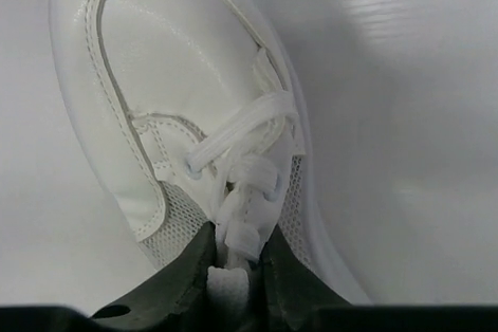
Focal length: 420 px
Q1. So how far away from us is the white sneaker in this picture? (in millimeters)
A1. 137

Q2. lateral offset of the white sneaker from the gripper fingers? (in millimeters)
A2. left: 19

